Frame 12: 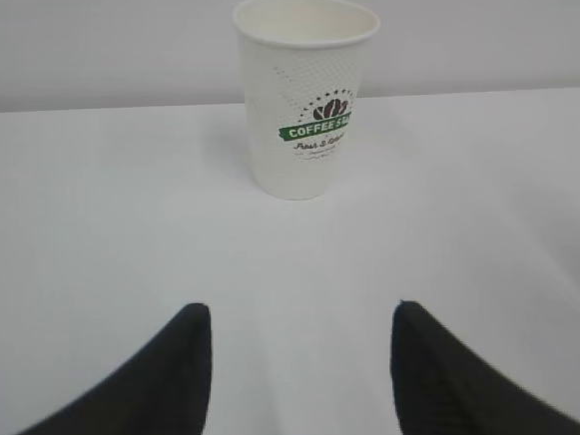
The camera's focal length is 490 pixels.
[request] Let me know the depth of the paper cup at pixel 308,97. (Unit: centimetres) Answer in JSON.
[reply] {"result_cm": 28.5}
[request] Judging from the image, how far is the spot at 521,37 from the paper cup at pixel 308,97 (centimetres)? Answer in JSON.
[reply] {"result_cm": 32.3}
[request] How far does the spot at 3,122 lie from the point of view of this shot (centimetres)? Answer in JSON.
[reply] {"result_cm": 39.5}
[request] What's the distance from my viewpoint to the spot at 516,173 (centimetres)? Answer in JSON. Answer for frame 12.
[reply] {"result_cm": 38.8}
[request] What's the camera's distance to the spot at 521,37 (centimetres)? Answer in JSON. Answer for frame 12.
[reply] {"result_cm": 49.3}
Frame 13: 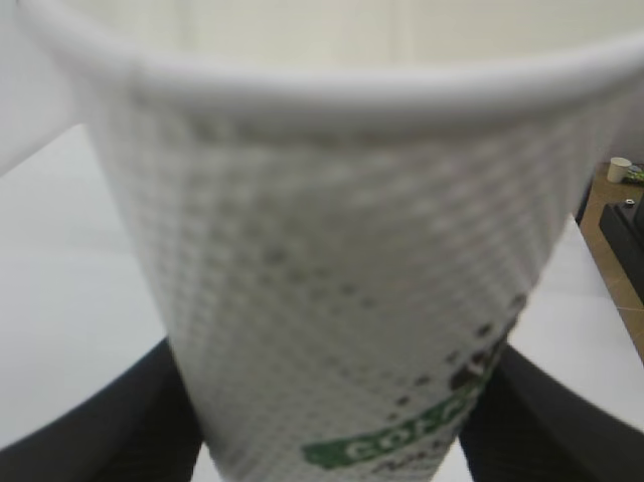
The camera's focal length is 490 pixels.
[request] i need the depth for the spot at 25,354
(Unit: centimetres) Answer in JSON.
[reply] {"result_cm": 33.3}
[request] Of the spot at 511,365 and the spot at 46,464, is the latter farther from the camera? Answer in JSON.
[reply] {"result": false}
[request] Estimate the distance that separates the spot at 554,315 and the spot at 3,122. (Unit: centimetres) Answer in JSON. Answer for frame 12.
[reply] {"result_cm": 41.6}
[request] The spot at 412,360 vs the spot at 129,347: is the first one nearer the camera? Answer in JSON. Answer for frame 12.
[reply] {"result": true}
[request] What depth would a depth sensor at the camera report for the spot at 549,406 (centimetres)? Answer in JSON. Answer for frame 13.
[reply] {"result_cm": 8.0}
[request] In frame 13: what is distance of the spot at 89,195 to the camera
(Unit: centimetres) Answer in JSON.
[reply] {"result_cm": 50.6}
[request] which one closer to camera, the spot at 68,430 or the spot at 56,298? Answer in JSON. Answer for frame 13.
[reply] {"result": "spot at 68,430"}
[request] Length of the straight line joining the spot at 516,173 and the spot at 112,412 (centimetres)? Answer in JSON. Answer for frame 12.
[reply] {"result_cm": 38.0}
